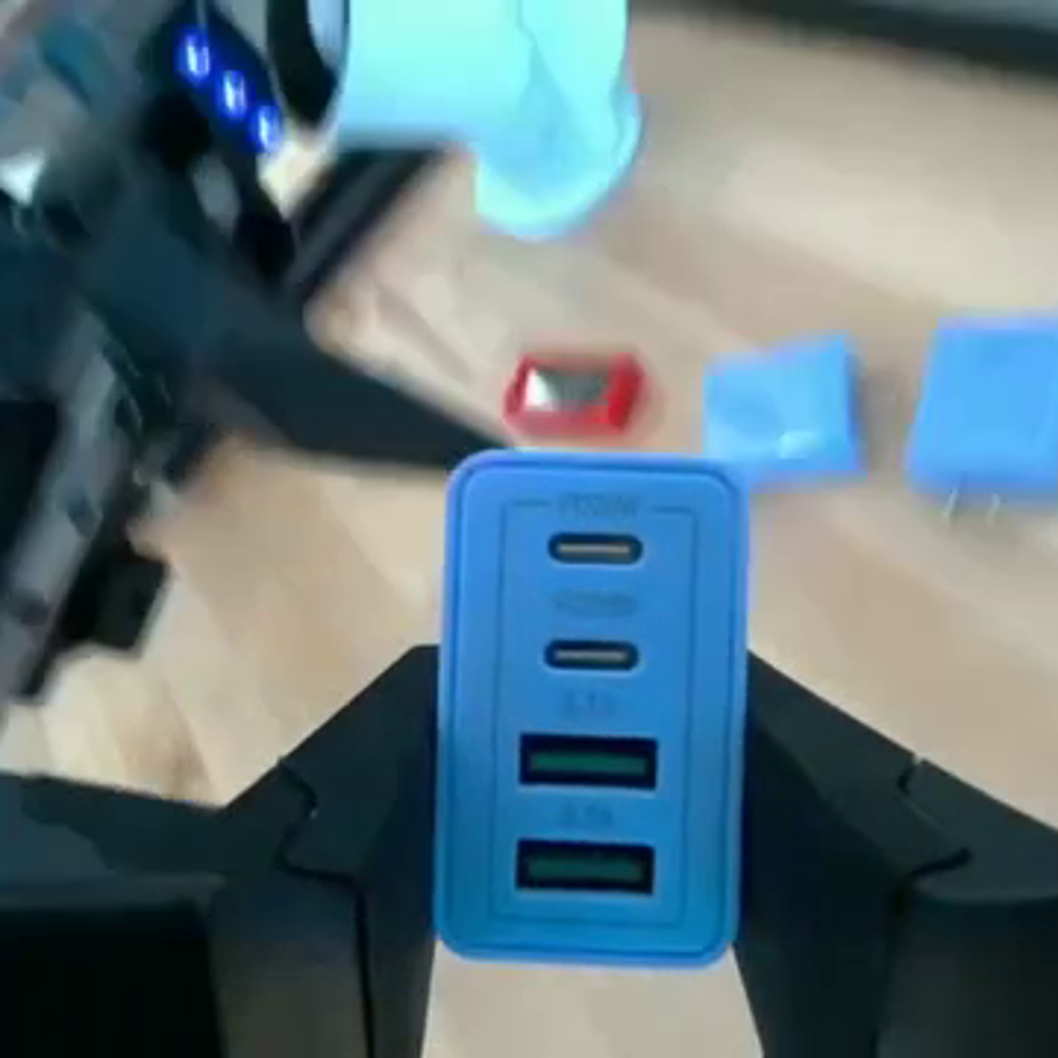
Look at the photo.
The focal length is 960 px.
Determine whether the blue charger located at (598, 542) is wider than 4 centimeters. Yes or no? no
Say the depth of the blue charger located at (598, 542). 9 centimeters
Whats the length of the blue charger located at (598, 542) 5 centimeters
